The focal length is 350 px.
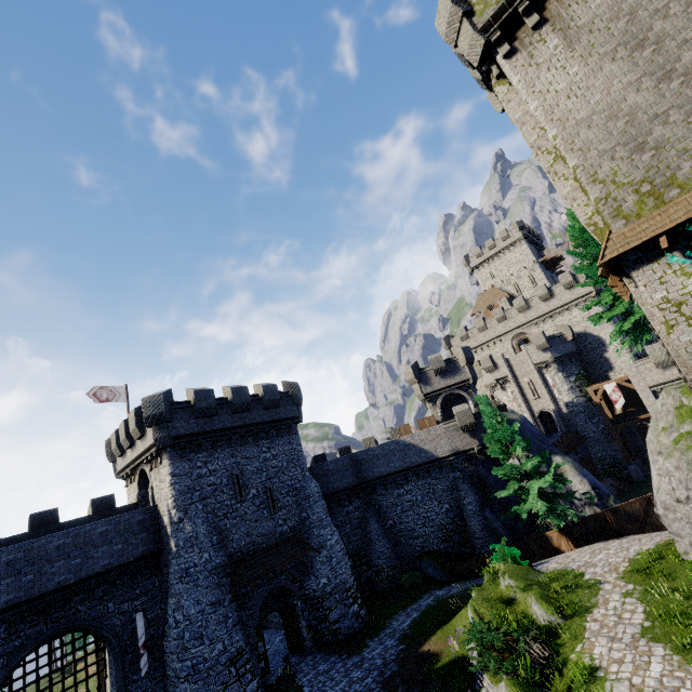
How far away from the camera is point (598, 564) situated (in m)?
15.5

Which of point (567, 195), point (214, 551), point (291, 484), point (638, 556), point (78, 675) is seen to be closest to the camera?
point (567, 195)

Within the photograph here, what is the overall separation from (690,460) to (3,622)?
30.5m

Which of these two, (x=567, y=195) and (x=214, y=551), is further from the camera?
(x=214, y=551)

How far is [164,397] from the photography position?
21.1m

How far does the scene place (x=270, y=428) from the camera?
26.1 metres

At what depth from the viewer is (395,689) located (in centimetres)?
1551

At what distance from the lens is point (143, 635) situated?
18328mm

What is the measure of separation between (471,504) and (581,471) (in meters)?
8.91

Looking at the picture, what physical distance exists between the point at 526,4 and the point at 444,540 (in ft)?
107

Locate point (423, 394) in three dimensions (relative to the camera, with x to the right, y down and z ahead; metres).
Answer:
(7.77, 4.84, 34.78)

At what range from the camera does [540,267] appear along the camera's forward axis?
187ft

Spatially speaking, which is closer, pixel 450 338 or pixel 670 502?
pixel 670 502

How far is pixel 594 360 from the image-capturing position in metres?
41.6

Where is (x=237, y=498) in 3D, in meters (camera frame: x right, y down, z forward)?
(-6.96, 9.80, 22.17)

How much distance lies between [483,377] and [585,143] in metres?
39.2

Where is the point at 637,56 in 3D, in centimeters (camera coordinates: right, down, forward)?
(967, -959, 1148)

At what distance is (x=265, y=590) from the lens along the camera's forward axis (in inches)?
824

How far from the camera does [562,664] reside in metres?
10.8

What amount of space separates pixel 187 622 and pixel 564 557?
19.9 metres

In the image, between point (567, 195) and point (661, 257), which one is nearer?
point (661, 257)

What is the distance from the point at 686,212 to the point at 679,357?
4.45 metres

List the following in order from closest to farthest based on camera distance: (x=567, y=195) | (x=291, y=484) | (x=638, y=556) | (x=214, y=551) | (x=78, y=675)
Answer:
(x=567, y=195) → (x=638, y=556) → (x=214, y=551) → (x=291, y=484) → (x=78, y=675)
